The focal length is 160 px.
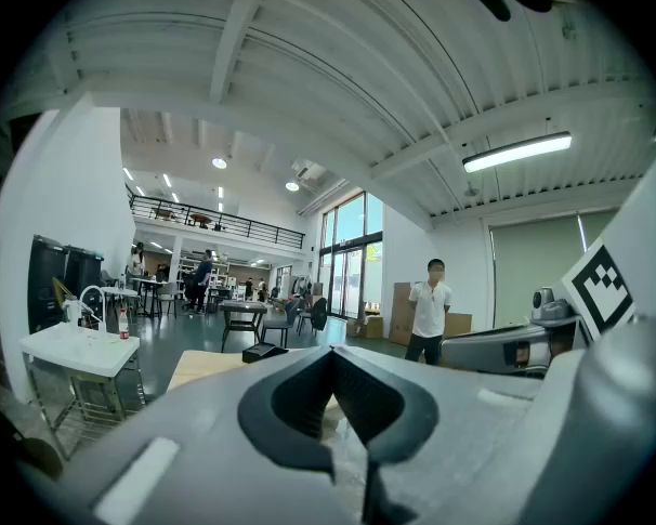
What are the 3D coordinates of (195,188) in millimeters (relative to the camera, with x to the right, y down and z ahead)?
(-5471, -3069, 5403)

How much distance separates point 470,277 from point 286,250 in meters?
6.190

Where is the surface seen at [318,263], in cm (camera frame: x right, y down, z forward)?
(-36.4, 4.3, 645.3)

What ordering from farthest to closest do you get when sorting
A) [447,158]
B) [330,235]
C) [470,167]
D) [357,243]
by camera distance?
[330,235]
[357,243]
[447,158]
[470,167]

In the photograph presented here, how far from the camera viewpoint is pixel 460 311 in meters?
2.267

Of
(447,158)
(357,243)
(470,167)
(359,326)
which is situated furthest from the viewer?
(357,243)

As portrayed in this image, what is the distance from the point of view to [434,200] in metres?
2.332

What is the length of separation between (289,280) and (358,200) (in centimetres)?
416.9

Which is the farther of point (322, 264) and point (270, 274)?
point (270, 274)

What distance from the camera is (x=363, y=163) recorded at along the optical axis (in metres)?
1.774

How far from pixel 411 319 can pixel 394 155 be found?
8.797 feet

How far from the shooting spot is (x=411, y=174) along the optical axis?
73.28 inches

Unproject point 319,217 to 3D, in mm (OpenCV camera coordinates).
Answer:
(-338, -1895, 6682)

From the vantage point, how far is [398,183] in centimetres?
208.4

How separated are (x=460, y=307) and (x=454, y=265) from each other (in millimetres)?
751

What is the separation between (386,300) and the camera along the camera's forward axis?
11.430ft

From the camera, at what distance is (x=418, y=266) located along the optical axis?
10.009ft

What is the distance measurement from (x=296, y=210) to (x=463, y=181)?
21.722 feet

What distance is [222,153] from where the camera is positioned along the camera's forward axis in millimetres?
5258

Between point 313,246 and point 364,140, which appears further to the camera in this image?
point 313,246

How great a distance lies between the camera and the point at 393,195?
211.1 centimetres

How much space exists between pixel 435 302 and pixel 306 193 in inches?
280.32
